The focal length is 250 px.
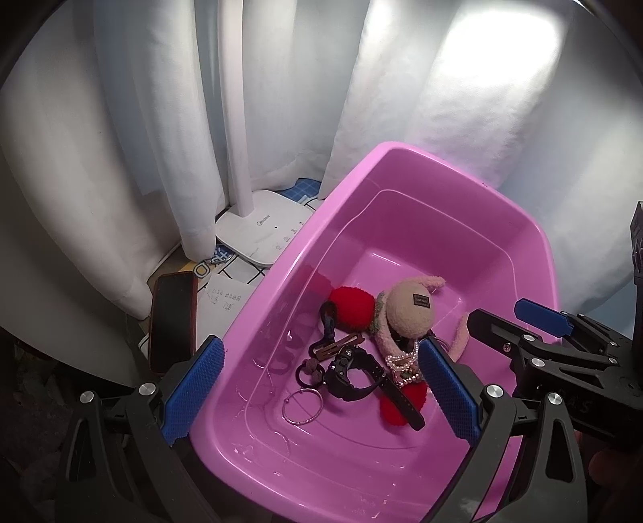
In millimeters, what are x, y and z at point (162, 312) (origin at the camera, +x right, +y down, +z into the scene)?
(-233, 62, 305)

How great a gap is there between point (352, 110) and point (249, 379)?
1.079ft

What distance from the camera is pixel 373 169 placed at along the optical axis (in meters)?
0.227

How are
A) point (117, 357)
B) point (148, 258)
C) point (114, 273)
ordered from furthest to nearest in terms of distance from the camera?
point (117, 357), point (148, 258), point (114, 273)

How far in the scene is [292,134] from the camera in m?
0.358

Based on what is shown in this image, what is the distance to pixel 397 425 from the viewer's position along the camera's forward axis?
0.243 m

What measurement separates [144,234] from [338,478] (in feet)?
1.404

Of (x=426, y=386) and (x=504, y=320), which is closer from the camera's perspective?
(x=504, y=320)

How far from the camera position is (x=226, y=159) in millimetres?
305

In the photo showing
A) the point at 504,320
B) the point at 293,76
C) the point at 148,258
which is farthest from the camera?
the point at 148,258

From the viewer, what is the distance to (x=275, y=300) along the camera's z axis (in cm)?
14.5

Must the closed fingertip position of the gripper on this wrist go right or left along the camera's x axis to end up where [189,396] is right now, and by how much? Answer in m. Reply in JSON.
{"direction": "left", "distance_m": 0.049}

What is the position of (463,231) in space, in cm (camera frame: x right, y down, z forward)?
(19.4, -5.4, 29.6)

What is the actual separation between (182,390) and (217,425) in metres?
0.059

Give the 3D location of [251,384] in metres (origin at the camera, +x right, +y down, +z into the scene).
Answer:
(-0.050, 0.082, 0.159)

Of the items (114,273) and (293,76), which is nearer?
(114,273)

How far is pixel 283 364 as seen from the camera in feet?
0.774

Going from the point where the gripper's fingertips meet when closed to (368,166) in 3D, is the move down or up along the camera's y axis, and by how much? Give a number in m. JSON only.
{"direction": "up", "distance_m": 0.137}

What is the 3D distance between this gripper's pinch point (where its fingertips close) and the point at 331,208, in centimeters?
10.0

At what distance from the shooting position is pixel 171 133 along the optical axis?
182mm

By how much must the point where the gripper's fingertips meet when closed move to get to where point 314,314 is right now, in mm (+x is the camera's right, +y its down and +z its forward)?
(-8, 15, 145)

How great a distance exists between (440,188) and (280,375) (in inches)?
11.43

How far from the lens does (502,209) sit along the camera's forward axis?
9.56 inches

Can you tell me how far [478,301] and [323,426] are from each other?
0.953 feet

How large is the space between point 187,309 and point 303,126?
1.126 feet

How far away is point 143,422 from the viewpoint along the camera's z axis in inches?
1.93

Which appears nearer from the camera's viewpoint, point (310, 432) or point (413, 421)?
point (413, 421)
